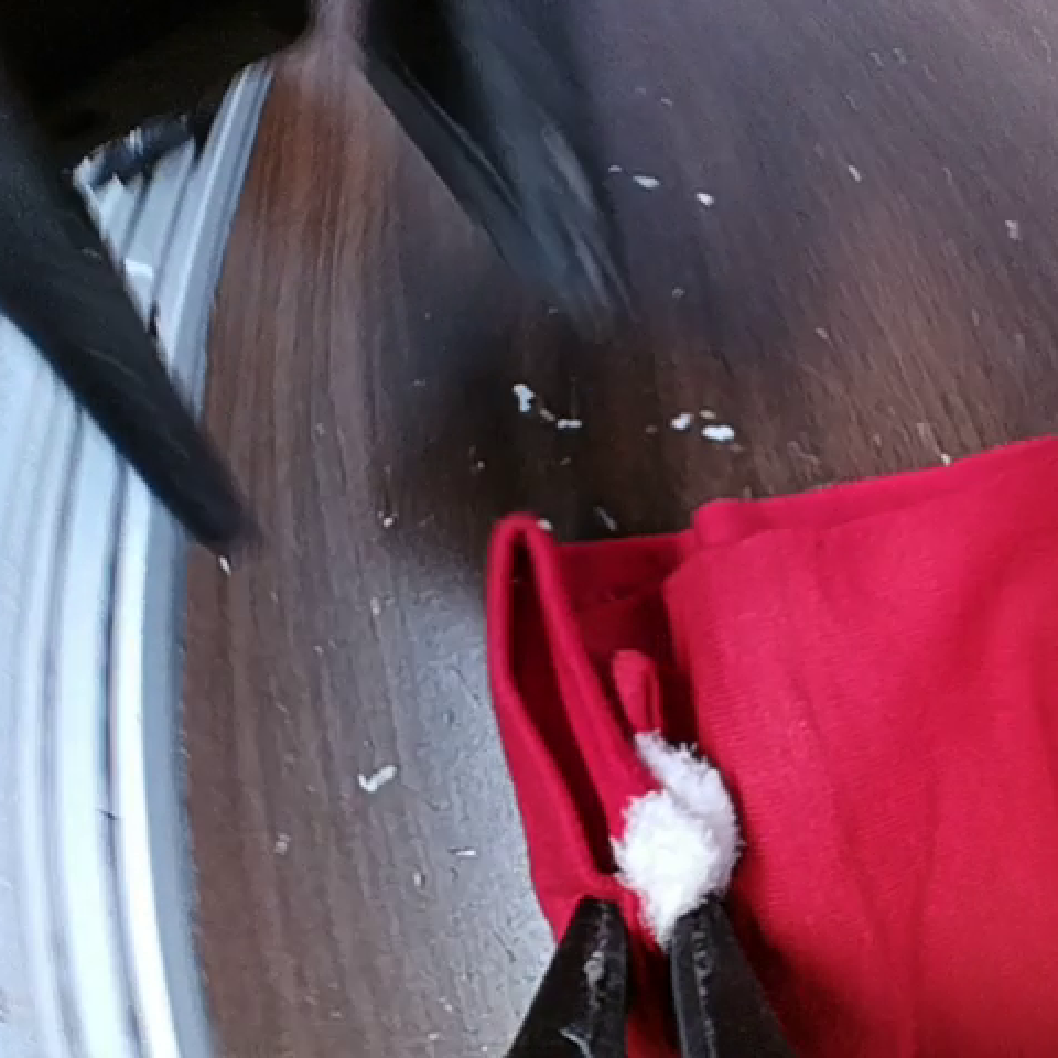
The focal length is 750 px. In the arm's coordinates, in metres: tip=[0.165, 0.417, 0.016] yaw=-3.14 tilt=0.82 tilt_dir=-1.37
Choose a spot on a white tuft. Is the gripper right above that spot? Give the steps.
White tuft: pixel (677, 827)
Spot straight below the gripper: (650, 925)
Error right in the picture ≈ 0.007 m
Error up in the picture ≈ 0.014 m
Picture right, in the arm's axes = (cos(yaw), sin(yaw)) = (cos(-3.14), sin(-3.14)) = (-1.000, -0.002)
Picture up, in the arm's axes = (-sin(yaw), cos(yaw)) = (0.002, -1.000)
Move = error right * picture right + error up * picture up = 0.007 * (-1.000, -0.002) + 0.014 * (0.002, -1.000) = (-0.007, -0.014) m
New position = tip + move = (0.165, 0.417) + (-0.007, -0.014) = (0.158, 0.403) m
Length of the move = sqrt((-0.007)^2 + (-0.014)^2) = 0.016 m
Lined up (within 0.02 m)? 0.016 < 0.02, so yes
